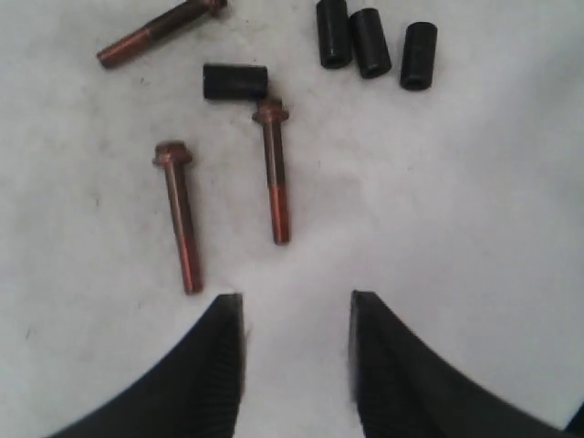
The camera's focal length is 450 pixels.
Q1. Which is further off, the sleeve at pixel (235, 82) or pixel (484, 37)?
A1. pixel (484, 37)

Q2. What distance is there between the sleeve at pixel (235, 82) and the table at pixel (474, 228)?
A2. 154mm

Q3. Pixel (154, 121) from pixel (484, 37), distance?
A3. 202mm

